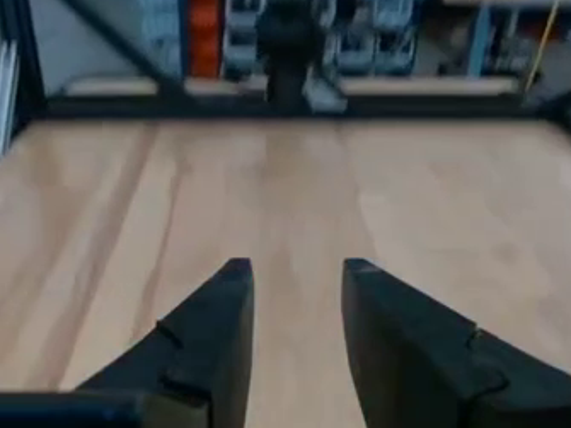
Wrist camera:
Question: Checking: how far is the point at column 152, row 287 from my camera right now?
A) 441 mm B) 801 mm C) 2641 mm D) 1455 mm
Answer: A) 441 mm

Question: How far is the point at column 273, row 191 from me, looking through this camera?
A) 1108 mm B) 582 mm
Answer: B) 582 mm

Question: Is the point at column 438, row 4 more in the foreground than the point at column 449, row 234?
A) No B) Yes
Answer: A) No

Question: Can you tell if the point at column 372, row 60 is more than 1000 mm away from the camera?
A) No B) Yes
Answer: B) Yes

